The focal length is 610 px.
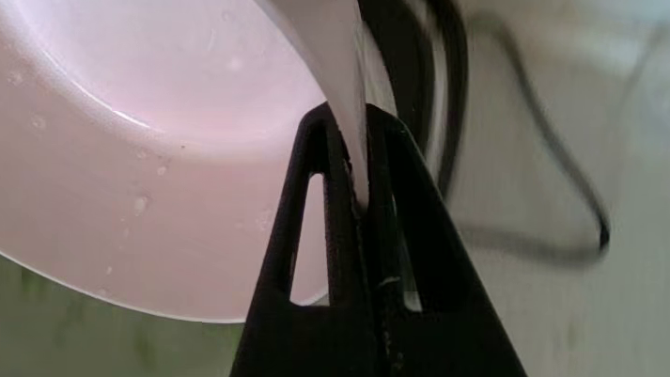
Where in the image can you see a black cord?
(537, 119)

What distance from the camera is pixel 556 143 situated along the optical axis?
493 millimetres

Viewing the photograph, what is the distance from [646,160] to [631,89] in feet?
0.198

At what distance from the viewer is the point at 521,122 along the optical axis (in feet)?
1.634

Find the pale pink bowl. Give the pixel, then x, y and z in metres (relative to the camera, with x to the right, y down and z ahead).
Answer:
(49, 74), at (-0.085, -0.034, 0.174)

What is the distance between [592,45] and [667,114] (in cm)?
9.2

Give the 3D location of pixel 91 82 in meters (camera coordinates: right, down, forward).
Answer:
(-0.074, -0.032, 0.178)

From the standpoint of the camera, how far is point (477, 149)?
48.5 centimetres

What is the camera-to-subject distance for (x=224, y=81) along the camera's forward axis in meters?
0.168

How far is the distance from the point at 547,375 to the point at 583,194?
0.465 ft

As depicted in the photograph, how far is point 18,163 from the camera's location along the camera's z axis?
17.3cm

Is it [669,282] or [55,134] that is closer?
[55,134]

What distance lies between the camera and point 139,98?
0.179 meters

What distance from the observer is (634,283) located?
1.491ft

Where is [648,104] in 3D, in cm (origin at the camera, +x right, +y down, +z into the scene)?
(24.1, -6.5, 48.0)

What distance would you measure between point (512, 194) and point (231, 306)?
1.122 feet

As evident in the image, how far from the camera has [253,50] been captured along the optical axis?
0.514ft

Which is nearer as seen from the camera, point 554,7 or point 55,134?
point 55,134

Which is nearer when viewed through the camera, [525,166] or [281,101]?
[281,101]
